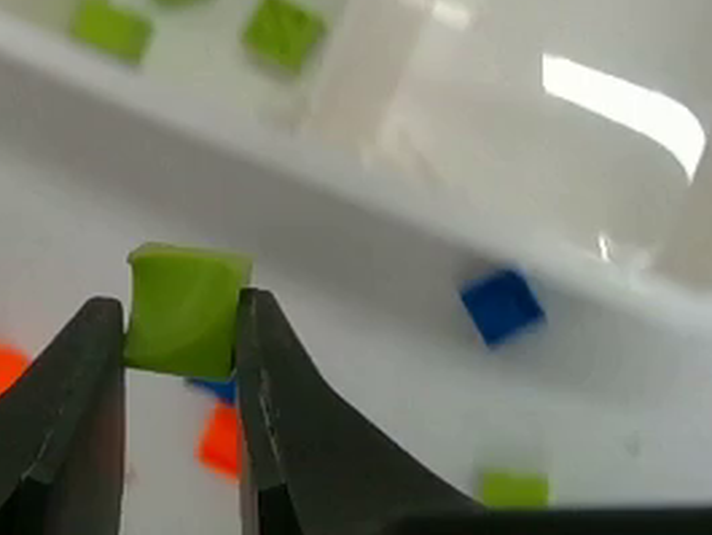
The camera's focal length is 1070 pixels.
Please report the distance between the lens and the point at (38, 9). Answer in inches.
approximately 10.1 inches

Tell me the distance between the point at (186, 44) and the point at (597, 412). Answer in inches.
approximately 5.6 inches

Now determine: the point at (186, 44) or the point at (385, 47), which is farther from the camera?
the point at (186, 44)

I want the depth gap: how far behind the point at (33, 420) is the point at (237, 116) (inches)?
approximately 3.7 inches

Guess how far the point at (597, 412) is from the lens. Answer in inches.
approximately 10.5 inches

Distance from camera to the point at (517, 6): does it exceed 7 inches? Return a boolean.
true

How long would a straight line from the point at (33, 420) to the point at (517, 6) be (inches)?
approximately 8.1 inches

